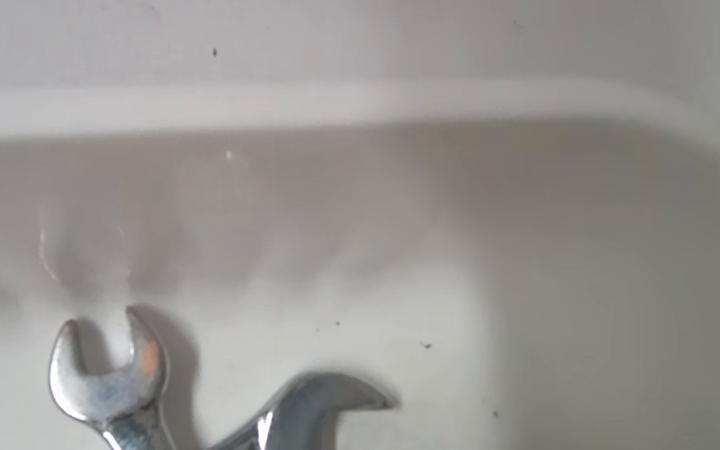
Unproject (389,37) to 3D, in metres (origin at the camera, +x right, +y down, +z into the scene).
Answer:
(0.006, -0.043, 0.153)

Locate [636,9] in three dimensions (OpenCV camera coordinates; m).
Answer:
(0.078, -0.056, 0.187)

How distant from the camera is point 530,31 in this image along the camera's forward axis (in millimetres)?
170

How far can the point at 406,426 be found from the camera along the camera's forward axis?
124 mm

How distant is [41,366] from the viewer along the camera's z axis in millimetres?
100

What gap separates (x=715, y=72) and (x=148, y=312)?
17.9 cm

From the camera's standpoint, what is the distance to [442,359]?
5.18 inches

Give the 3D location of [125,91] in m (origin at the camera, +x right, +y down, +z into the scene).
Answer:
(-0.054, -0.028, 0.123)

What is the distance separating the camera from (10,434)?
94 mm

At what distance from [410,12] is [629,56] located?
0.223 feet

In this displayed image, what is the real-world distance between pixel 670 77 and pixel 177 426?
168mm

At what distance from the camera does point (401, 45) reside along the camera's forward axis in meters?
0.153

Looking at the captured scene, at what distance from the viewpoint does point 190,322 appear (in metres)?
0.113

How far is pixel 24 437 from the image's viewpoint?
0.311 feet

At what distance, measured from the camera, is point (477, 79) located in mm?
159
